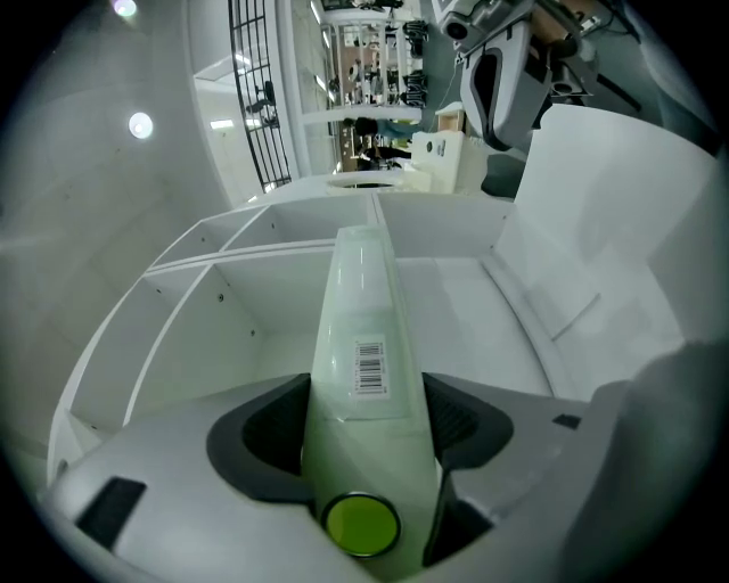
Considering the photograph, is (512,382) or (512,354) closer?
(512,382)

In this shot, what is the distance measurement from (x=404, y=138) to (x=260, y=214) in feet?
12.334

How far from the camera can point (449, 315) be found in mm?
451

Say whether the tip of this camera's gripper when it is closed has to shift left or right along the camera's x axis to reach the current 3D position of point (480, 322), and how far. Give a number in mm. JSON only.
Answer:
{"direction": "right", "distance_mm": 321}

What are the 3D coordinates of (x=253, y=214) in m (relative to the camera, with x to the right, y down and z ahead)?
(-0.348, -0.240, 0.465)

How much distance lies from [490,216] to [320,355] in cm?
69.0

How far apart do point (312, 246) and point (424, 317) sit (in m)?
0.342

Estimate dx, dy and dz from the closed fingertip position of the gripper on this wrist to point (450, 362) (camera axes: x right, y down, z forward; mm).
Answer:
(195, 116, 250)

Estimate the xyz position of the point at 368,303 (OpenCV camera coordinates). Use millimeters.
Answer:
(3, 8, 110)

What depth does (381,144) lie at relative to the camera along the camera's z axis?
142.09 inches

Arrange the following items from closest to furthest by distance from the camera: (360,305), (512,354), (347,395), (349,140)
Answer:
1. (347,395)
2. (360,305)
3. (512,354)
4. (349,140)

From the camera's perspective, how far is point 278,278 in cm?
28.9

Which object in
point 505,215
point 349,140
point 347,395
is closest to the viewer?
point 347,395

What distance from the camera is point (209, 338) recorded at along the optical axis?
0.233 meters

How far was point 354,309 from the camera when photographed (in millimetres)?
108

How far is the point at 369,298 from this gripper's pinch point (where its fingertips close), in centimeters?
4.8

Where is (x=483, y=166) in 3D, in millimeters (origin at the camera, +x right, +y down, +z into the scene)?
(715, -738, 769)

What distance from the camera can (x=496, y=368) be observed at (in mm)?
335

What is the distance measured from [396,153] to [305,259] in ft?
15.438

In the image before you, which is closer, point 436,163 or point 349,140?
point 436,163

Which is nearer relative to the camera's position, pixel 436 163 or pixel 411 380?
pixel 411 380

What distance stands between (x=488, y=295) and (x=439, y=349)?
0.914 feet

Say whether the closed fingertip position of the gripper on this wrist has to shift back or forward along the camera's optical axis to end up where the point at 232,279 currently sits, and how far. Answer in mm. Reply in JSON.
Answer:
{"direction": "forward", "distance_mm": 175}

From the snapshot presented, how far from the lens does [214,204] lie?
3.496 meters

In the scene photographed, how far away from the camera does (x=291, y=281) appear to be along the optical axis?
29.6 cm

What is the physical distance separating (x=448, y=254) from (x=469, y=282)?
0.148 meters

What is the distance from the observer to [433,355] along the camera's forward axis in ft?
1.228
